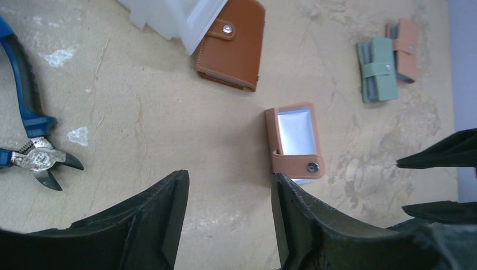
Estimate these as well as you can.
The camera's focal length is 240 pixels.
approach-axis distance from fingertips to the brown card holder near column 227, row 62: 160 millimeters
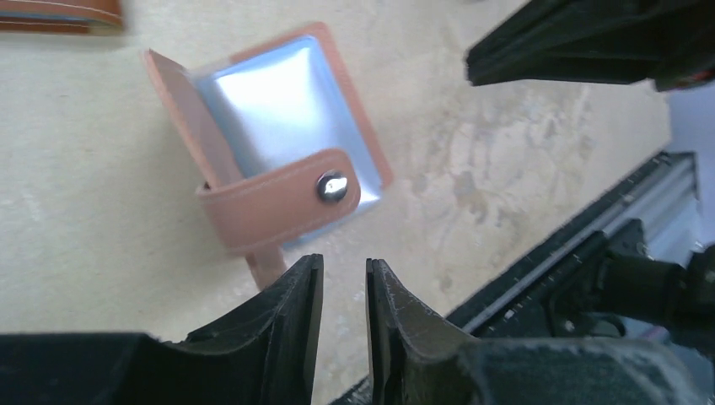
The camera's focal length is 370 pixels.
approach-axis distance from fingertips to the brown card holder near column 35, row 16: 62 millimeters
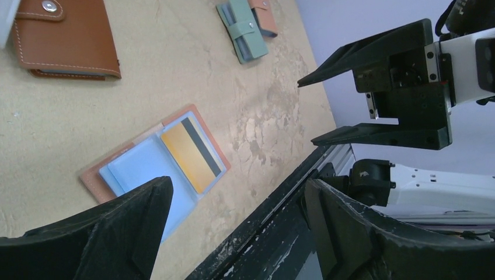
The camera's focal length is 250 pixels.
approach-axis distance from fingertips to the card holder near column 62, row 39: 129 millimeters
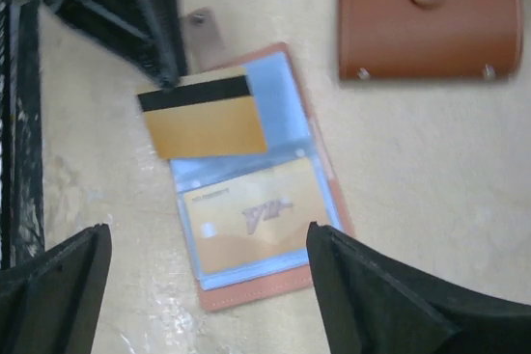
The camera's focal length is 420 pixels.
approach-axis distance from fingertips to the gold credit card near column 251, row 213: 83 millimeters
